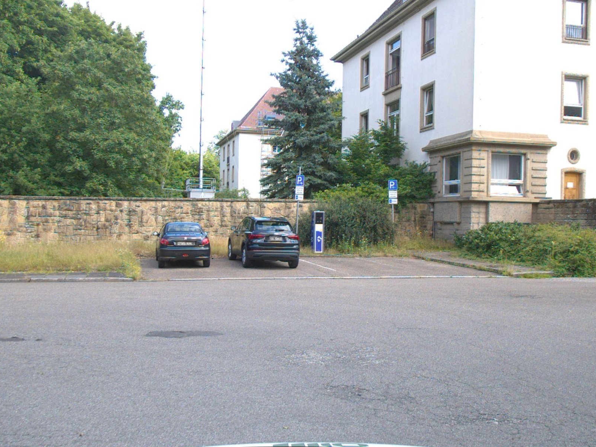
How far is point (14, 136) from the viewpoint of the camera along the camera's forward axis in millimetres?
35438

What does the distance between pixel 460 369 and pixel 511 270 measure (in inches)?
547

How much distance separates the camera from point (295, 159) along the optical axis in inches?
1172

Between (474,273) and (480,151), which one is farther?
(480,151)

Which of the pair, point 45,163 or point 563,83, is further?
point 45,163

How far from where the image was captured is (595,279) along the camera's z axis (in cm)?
1612

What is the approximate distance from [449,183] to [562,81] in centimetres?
664

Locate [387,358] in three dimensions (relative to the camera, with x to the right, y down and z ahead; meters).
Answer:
(0.98, 1.40, 6.57)

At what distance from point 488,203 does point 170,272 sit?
15276 millimetres

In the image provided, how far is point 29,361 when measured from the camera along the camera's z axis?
595 centimetres

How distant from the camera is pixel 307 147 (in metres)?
30.2

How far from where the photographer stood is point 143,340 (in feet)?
23.2

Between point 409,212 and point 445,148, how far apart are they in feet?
11.1

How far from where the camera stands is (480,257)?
2275 cm

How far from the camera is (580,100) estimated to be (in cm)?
2823

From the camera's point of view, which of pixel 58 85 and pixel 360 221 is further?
pixel 58 85

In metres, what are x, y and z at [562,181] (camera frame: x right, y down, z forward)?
(12.12, -1.82, 27.72)

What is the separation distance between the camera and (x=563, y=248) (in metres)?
20.0

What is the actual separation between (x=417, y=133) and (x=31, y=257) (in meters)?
20.7

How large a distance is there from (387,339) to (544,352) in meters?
1.81

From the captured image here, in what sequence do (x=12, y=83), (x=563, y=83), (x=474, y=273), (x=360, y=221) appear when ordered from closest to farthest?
(x=474, y=273), (x=360, y=221), (x=563, y=83), (x=12, y=83)

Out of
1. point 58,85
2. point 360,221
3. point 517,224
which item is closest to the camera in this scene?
point 517,224

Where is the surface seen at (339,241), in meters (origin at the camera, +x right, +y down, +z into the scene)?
(1.78, 0.74, 25.50)
